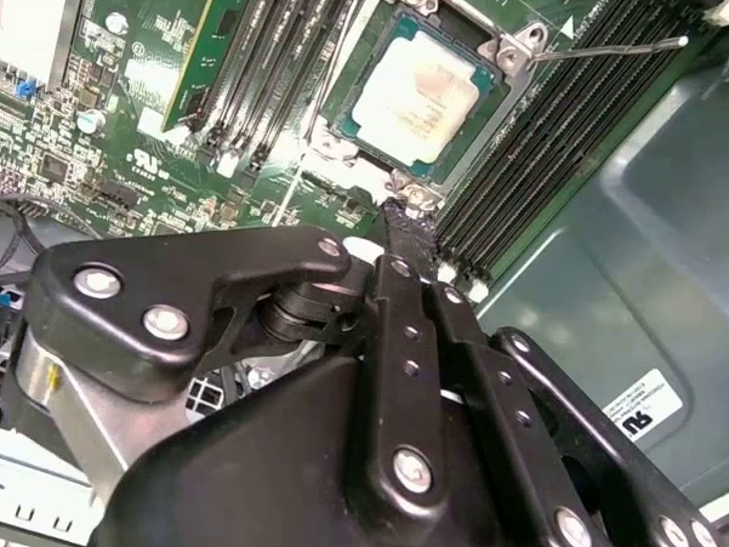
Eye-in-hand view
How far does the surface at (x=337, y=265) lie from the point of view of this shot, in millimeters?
111 mm
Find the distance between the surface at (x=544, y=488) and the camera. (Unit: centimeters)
7 cm
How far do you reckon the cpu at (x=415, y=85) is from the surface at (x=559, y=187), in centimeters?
8 cm
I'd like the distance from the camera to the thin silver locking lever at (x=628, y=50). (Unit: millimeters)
193 mm
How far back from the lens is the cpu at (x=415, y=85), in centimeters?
20 cm
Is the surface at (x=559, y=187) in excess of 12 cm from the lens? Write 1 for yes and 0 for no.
1
